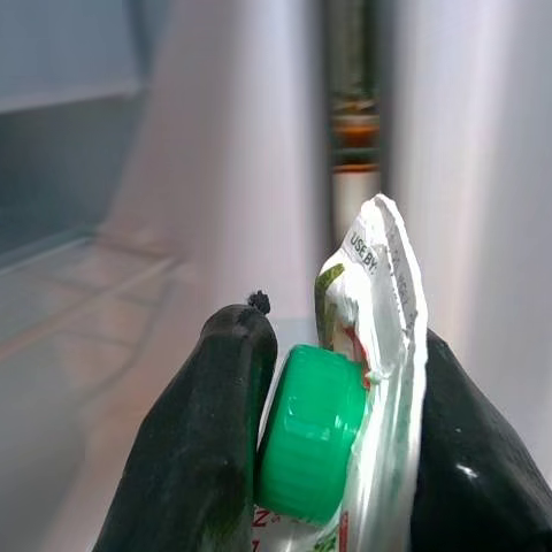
Question: How wide is the green screw cap from the gripper's point of view in millimetres? Answer in JSON.
Answer: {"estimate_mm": 13}

Question: If you measured the green screw cap with a tape, what would you get along its longest side in millimetres? Answer in JSON.
Answer: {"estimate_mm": 27}

